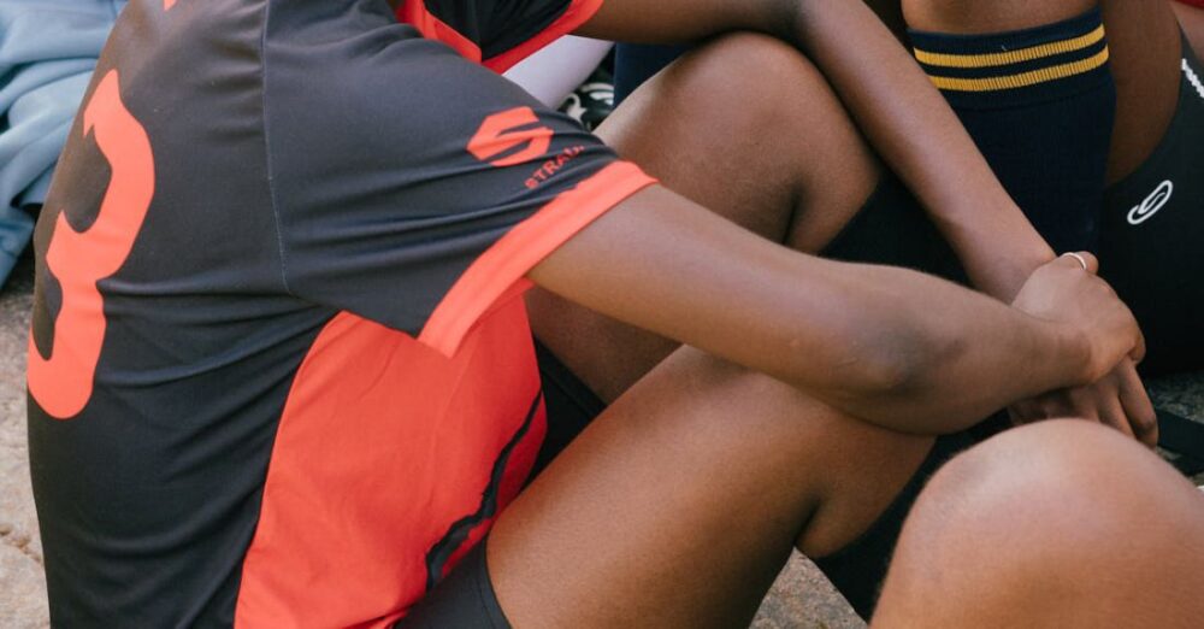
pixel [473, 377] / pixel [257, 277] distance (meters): 0.24
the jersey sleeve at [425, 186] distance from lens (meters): 1.38
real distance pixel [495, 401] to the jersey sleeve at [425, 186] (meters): 0.31
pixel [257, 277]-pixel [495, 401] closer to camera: pixel [257, 277]
